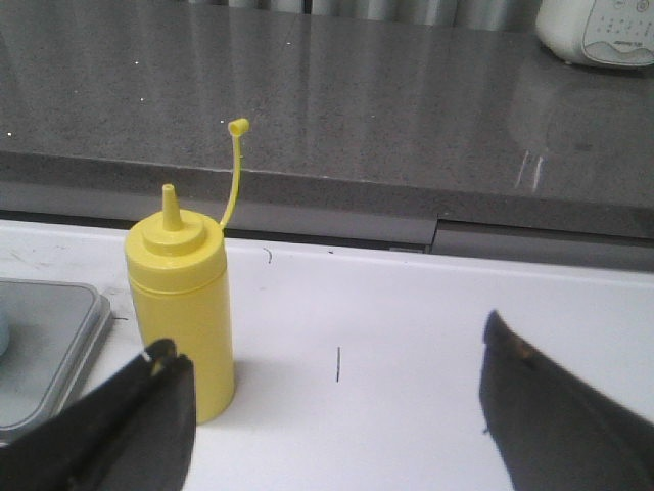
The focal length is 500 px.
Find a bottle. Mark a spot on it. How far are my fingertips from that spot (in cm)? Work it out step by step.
Where the fingertips would meet: at (336, 372), depth ≈ 11.7 cm
Bottle: at (176, 256), depth ≈ 30.3 cm
Forward = object depth - fingertip depth = 30.3 - 11.7 = 18.6 cm
Right of the fingertips ≈ -9.2 cm
Down from the fingertips ≈ -1.9 cm
Distance = √(forward² + right² + down²) = √(18.6² + (-9.2)² + (-1.9)²) = 20.8 cm
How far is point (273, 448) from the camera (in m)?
0.384
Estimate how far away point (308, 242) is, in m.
0.586
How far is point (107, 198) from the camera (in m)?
0.560
